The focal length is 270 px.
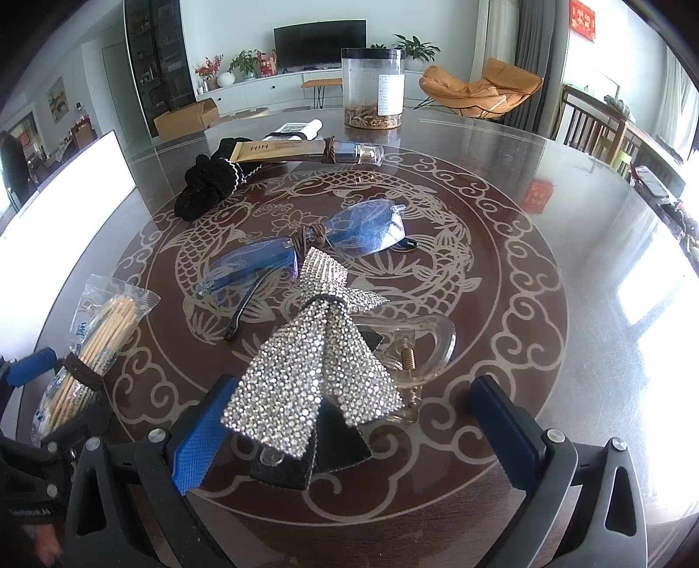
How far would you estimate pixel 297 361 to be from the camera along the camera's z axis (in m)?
0.07

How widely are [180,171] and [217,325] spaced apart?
0.28 metres

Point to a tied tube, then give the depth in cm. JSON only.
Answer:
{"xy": [302, 151], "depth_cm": 20.5}

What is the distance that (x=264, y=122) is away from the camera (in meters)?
0.37

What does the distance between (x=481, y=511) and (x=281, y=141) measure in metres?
0.30

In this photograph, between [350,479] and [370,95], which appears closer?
[350,479]

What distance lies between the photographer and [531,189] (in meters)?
0.23

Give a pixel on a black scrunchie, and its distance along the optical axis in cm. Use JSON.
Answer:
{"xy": [205, 188], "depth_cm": 19.3}

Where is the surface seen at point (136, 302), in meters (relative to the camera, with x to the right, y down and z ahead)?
(-0.154, 0.002, 0.145)

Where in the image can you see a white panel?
(66, 192)

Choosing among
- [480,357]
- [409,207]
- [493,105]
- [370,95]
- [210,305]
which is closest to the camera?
[480,357]

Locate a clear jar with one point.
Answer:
(371,88)

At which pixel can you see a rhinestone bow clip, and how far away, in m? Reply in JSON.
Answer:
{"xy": [315, 367], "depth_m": 0.075}

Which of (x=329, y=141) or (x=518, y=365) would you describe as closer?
(x=518, y=365)

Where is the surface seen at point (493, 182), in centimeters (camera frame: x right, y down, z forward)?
(14.4, -12.0, 22.9)

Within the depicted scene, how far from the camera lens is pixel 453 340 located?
130 millimetres

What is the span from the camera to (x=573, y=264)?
162mm

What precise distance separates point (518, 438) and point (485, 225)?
0.16 m

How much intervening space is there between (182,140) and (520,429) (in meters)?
0.61

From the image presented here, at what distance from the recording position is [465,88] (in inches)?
57.45

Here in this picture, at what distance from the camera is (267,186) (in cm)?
22.2

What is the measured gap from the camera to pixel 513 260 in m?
0.16
